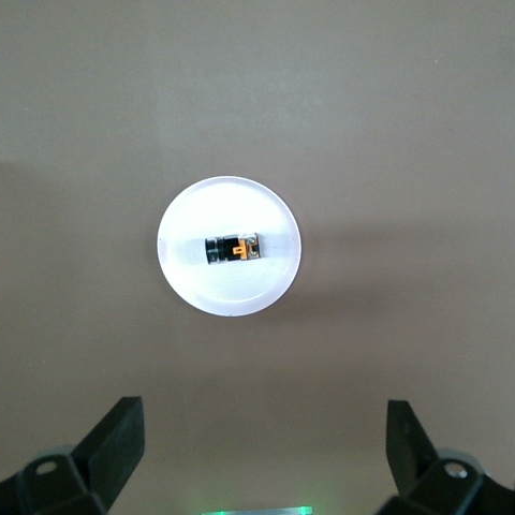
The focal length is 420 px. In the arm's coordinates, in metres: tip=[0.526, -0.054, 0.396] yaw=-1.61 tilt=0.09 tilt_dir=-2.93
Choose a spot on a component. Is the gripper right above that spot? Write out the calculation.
Component: pixel (235, 247)
Spot straight below the gripper: (278, 243)
Offset right in the picture ≈ -0.053 m
Offset up in the picture ≈ 0.002 m
Picture right, in the arm's axes = (cos(yaw), sin(yaw)) = (cos(-1.61), sin(-1.61)) = (-0.039, -0.999)
Picture up, in the arm's axes = (-sin(yaw), cos(yaw)) = (0.999, -0.039)
Move = offset right × picture right + offset up × picture up = -0.053 × (-0.039, -0.999) + 0.002 × (0.999, -0.039) = (0.004, 0.053) m
Target = tip + move = (0.526, -0.054) + (0.004, 0.053) = (0.530, -0.001) m
Length of the move = √(0.004² + 0.053²) = 0.053 m
Lined up (within 0.02 m)? 0.053 ≥ 0.02, so no
